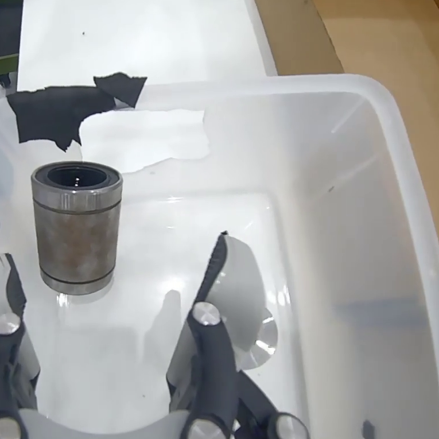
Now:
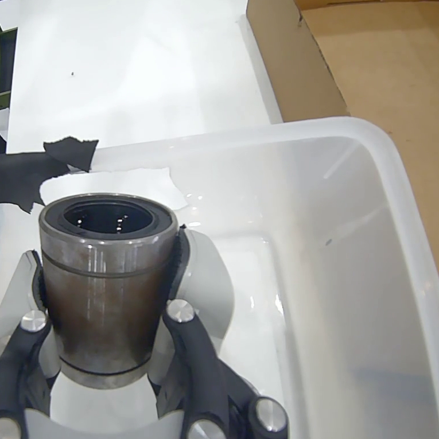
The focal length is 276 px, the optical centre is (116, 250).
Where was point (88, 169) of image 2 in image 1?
[133, 106]
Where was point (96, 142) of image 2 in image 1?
[144, 78]
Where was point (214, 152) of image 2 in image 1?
[244, 98]
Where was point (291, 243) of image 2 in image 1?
[290, 199]
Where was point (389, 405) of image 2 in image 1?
[378, 317]
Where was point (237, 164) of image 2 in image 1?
[260, 113]
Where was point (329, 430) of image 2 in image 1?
[319, 358]
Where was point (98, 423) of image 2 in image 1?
[115, 358]
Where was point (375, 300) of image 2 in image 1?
[368, 232]
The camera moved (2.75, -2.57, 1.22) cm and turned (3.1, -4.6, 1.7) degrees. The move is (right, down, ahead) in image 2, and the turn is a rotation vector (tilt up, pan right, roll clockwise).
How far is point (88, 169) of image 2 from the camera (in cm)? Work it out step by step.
Match in image 1: (133, 106)
Lens distortion: small
With the camera's turn undone = (133, 106) rotated by (-3.1, 4.6, -1.7) degrees = (151, 123)
Parallax in x = 151 - 88 = 63 px
Pixels from centre = 151 - 116 = 35 px
Depth = (focal length × move right - pixels from centre × move ahead) / parallax = (276 × 2.75 - 35 × 1.22) / 63 = (759 - 42.7) / 63 = 716.3 / 63 = 11.4 cm
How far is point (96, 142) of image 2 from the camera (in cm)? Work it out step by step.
Match in image 1: (144, 78)
Lens distortion: small
With the camera's turn undone = (144, 78) rotated by (-3.1, 4.6, -1.7) degrees = (161, 95)
Parallax in x = 161 - 96 = 65 px
Pixels from centre = 161 - 116 = 45 px
Depth = (focal length × move right - pixels from centre × move ahead) / parallax = (276 × 2.75 - 45 × 1.22) / 65 = (759 - 54.9) / 65 = 704.1 / 65 = 10.8 cm
